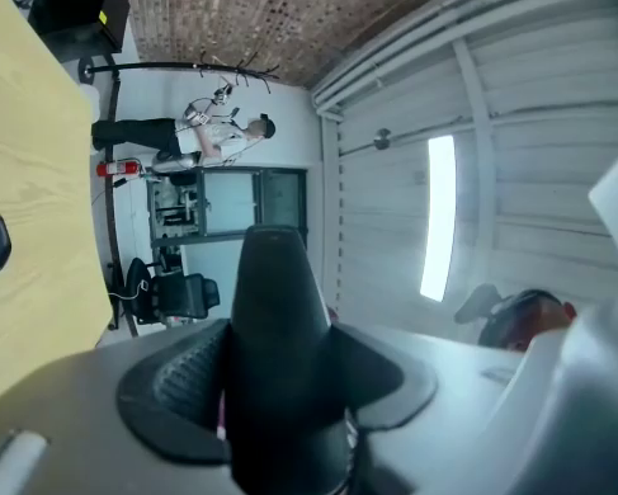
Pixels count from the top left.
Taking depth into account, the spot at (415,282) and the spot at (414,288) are 0.071 meters apart.
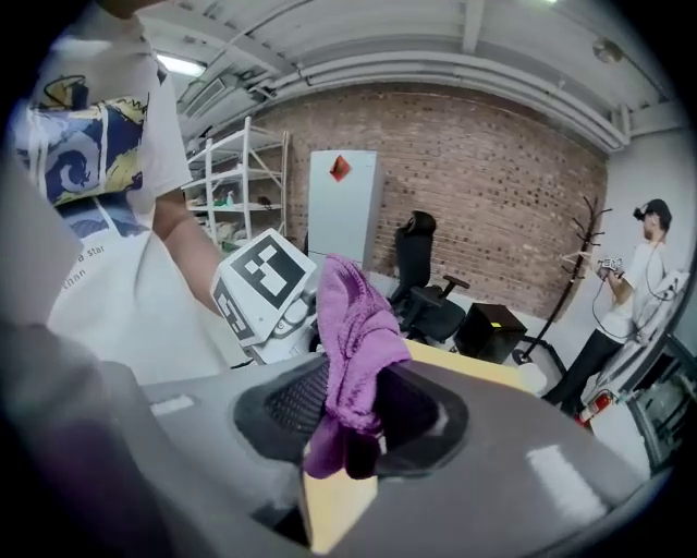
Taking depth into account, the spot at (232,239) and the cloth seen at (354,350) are 2.867 meters apart.
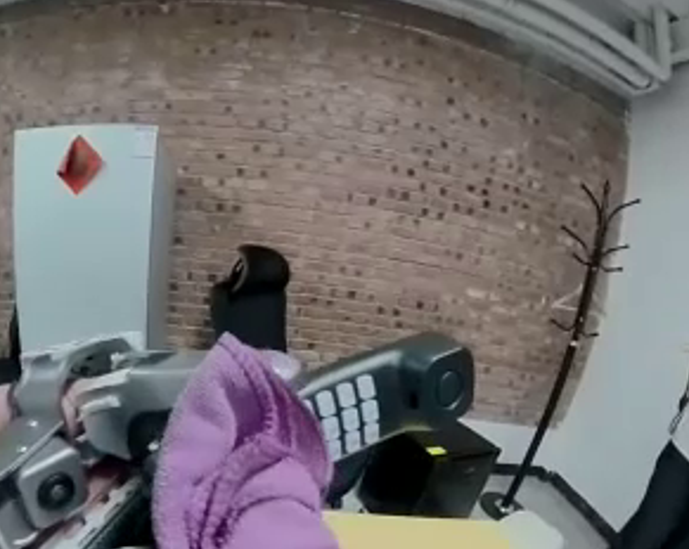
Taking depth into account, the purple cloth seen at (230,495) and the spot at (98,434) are 0.093 meters apart.
